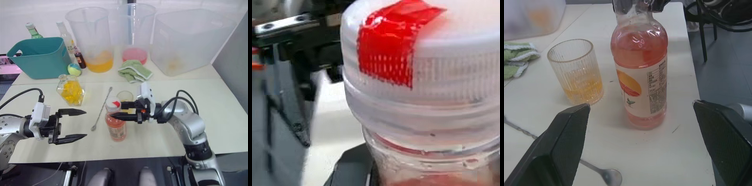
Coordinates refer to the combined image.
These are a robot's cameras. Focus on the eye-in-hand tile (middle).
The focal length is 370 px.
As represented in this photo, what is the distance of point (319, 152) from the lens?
14.37 inches

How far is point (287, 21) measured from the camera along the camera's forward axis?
21.9 centimetres

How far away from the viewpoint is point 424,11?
70 mm

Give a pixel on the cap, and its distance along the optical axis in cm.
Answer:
(439, 39), 6.0 cm

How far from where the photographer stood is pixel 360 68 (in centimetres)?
6.8

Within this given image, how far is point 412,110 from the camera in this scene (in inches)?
2.50

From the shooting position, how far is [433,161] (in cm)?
7.0

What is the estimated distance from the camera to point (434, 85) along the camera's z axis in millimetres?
61

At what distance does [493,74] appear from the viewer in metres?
0.06

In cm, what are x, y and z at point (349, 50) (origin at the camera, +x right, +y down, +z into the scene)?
(-0.5, -0.8, 7.0)

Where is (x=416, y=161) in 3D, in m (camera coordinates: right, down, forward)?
(0.008, 0.013, 0.071)
